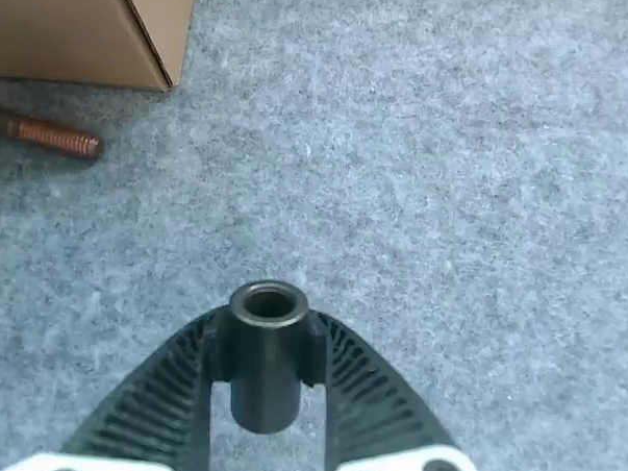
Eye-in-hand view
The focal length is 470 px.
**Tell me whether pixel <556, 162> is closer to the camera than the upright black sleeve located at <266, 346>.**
no

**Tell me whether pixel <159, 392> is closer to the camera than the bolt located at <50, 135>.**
yes

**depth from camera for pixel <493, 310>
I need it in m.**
Approximately 0.156 metres.

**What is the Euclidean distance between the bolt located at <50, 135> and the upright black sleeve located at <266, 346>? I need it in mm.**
It comes to 117 millimetres.

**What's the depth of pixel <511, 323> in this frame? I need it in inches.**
Pixel <511, 323> sits about 6.1 inches away.

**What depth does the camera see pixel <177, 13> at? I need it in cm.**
17.2 centimetres from the camera.

